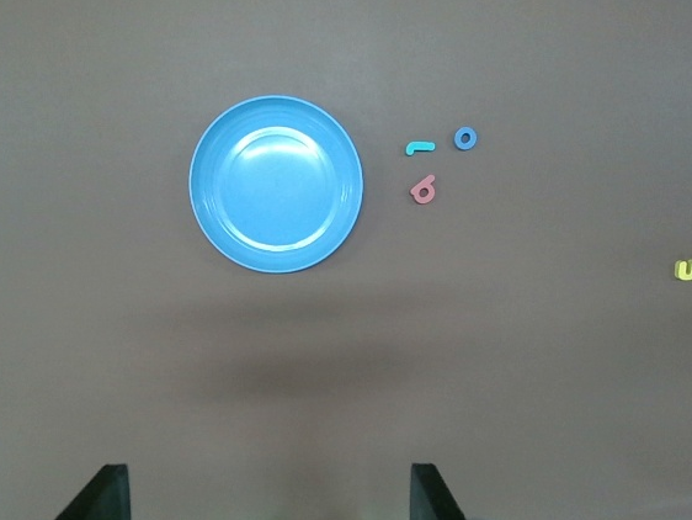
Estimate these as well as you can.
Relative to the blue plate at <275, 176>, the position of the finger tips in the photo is lower.
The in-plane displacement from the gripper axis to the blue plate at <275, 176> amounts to 2.2cm left and 16.3cm up.
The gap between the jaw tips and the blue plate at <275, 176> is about 44.1cm.
